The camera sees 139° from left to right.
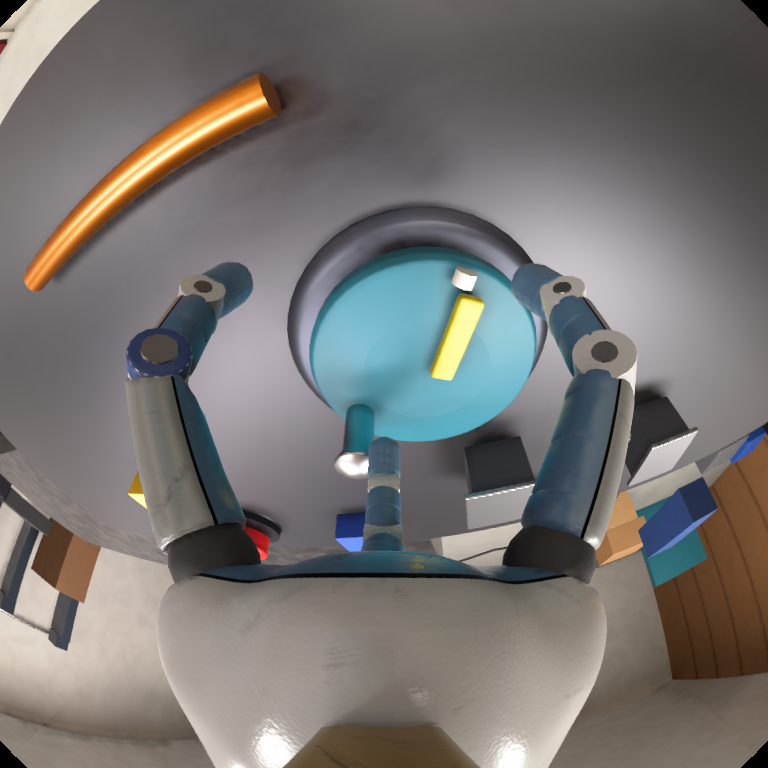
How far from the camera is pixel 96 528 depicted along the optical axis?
2.358 feet

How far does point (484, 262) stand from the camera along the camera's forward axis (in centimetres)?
15.8

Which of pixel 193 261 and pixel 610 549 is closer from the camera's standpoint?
pixel 193 261

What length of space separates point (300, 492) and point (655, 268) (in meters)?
0.437

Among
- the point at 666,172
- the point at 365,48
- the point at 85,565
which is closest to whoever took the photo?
the point at 365,48

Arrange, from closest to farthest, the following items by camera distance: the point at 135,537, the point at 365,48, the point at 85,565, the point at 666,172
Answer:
1. the point at 365,48
2. the point at 666,172
3. the point at 135,537
4. the point at 85,565

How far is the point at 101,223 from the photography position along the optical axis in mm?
128

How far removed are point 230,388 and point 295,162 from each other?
7.42 inches

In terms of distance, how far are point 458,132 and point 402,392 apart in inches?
6.41

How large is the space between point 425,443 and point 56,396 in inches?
19.05

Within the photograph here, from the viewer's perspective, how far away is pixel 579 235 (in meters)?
0.164

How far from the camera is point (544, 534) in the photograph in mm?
47

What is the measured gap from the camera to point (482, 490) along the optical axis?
0.871 feet

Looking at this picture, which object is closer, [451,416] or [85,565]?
[451,416]

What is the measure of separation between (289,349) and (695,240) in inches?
13.63

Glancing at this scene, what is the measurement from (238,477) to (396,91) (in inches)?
15.86

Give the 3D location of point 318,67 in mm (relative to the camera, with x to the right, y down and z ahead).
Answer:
(-34, -165, 103)

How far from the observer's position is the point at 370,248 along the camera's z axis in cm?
16.3

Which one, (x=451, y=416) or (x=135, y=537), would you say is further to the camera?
(x=135, y=537)

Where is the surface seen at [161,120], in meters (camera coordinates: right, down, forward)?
(-0.133, -0.158, 0.108)

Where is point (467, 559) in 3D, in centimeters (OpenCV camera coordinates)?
(98.1, 206.2, 323.2)

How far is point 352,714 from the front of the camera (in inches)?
0.66

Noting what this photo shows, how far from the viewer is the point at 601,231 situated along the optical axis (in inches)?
6.30
